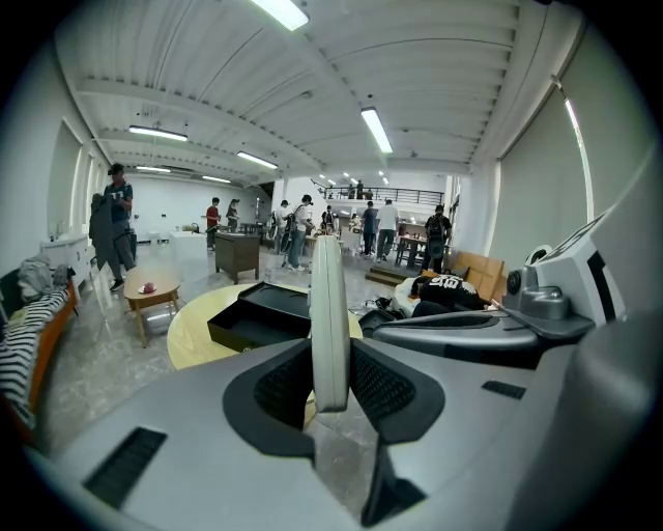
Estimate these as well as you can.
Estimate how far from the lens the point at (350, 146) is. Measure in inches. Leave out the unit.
122.4

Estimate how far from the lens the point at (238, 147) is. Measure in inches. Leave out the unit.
120.4

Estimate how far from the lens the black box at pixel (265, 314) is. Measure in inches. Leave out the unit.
16.7

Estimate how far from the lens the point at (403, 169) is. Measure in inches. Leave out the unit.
130.6

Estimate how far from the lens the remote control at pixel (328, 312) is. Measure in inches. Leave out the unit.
3.7

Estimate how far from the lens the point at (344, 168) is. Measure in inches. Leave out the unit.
159.1

